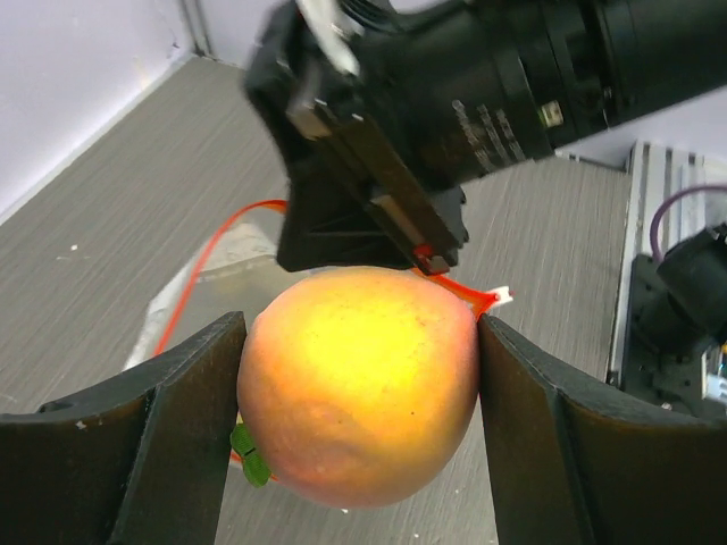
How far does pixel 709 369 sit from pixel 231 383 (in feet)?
1.601

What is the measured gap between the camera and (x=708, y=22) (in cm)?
10.5

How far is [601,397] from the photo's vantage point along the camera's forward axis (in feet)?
0.263

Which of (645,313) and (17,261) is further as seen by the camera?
(17,261)

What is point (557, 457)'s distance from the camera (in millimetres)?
80

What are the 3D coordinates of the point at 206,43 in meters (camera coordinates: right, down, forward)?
(-0.278, -0.408, 0.778)

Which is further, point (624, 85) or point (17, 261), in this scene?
point (17, 261)

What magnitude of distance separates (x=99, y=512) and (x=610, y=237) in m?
0.581

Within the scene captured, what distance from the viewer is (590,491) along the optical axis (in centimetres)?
6.9

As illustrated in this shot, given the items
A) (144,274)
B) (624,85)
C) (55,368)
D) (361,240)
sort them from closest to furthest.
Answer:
1. (624,85)
2. (361,240)
3. (55,368)
4. (144,274)

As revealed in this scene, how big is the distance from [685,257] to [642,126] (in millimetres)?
348

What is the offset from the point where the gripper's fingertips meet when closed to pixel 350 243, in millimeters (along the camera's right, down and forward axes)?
(-4, -31, 56)

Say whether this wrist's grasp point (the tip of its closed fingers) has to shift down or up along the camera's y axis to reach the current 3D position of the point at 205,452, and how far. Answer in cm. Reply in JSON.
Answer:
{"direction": "down", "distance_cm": 2.6}

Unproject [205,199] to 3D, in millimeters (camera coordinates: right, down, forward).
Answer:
(-201, -95, 562)

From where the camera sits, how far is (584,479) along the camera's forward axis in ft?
0.232

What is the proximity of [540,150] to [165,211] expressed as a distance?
51.4cm

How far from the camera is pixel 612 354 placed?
0.447m

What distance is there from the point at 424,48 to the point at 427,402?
9.9 centimetres

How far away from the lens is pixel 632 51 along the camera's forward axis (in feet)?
0.365

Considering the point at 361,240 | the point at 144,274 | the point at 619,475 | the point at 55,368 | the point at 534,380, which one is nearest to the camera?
the point at 619,475

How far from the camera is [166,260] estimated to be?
50.8cm

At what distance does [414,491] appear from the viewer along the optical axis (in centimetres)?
11.6

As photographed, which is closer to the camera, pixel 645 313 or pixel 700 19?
pixel 700 19

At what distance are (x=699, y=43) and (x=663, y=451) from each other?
106mm

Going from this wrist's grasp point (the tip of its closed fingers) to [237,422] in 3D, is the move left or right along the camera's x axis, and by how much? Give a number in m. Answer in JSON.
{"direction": "left", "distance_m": 0.035}

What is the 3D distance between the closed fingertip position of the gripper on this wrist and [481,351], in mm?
41

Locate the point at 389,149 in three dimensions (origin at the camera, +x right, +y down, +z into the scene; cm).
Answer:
(0.7, -3.6, 12.7)
